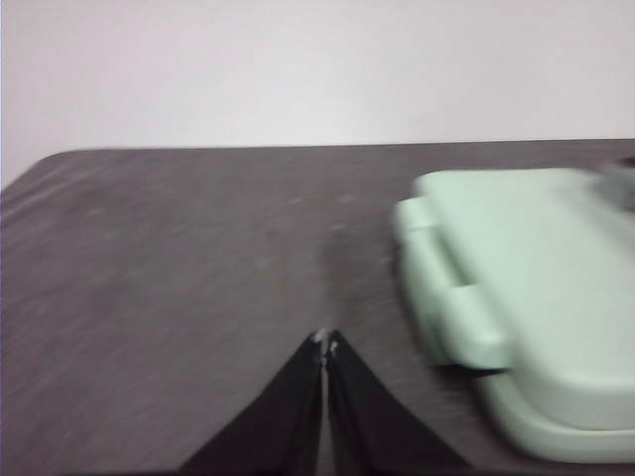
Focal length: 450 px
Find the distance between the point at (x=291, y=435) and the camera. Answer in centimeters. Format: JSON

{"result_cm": 7.4}

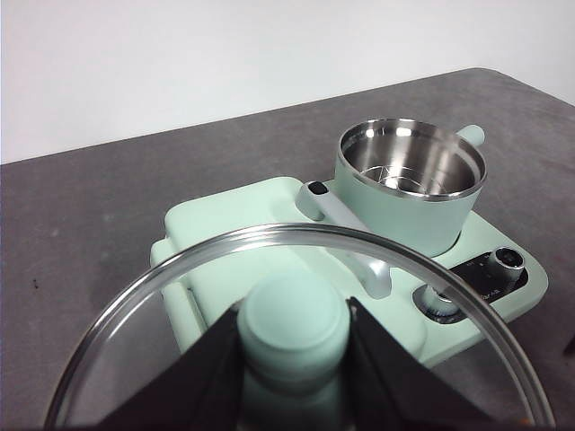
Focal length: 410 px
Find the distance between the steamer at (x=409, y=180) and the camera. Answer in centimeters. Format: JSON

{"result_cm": 50.5}

